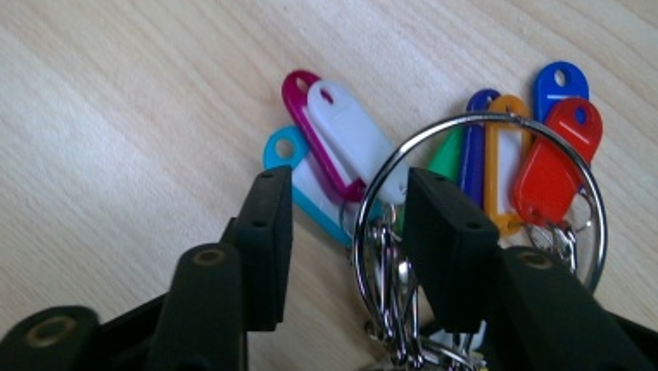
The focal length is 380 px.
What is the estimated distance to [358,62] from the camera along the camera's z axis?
132mm

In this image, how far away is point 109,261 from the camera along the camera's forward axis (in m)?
0.128

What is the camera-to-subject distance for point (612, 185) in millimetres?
140

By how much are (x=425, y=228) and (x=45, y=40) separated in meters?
0.138

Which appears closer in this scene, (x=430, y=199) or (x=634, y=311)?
(x=430, y=199)

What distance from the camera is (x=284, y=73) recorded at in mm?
131

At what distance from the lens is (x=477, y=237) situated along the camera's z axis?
70 millimetres

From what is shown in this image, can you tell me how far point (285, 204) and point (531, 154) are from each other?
0.287ft

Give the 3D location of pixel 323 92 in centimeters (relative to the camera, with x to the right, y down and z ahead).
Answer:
(-0.2, -3.0, 12.2)

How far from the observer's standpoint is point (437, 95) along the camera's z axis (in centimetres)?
13.4

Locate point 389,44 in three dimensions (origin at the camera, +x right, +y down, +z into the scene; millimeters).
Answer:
(21, -50, 133)

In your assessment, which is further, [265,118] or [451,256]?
[265,118]

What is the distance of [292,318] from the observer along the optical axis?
0.435 ft

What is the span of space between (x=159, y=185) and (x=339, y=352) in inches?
3.41

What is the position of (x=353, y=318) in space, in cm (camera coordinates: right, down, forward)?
(0.8, 4.7, 13.4)

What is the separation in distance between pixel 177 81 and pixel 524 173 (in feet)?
0.399

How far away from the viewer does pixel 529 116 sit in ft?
0.447

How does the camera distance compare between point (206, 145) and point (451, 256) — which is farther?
point (206, 145)

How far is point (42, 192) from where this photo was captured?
0.413 ft

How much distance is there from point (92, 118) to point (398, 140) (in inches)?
4.19

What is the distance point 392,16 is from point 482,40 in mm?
34
